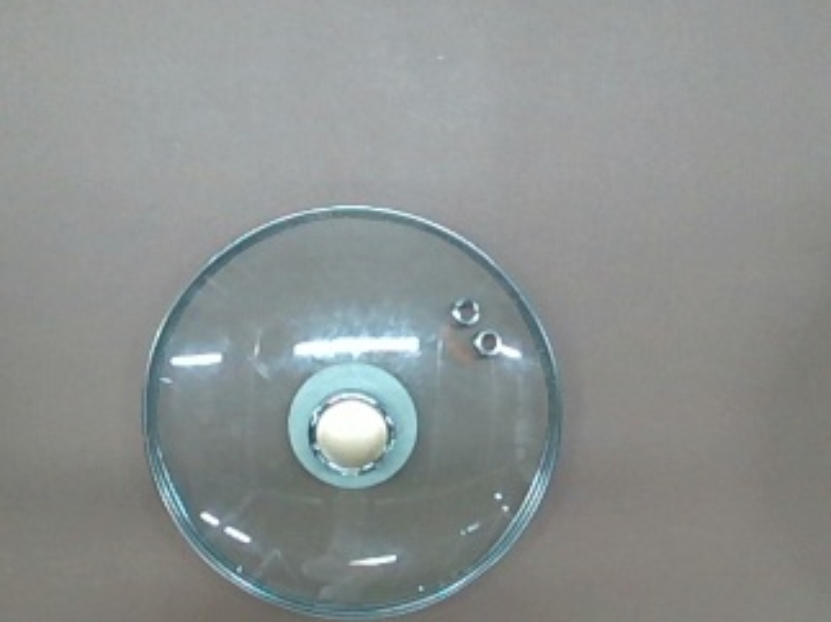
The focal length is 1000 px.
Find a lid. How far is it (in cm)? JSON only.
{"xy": [351, 404], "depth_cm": 51.6}
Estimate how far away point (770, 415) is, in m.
0.58
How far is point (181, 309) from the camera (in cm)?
56.4
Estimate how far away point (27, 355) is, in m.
0.57
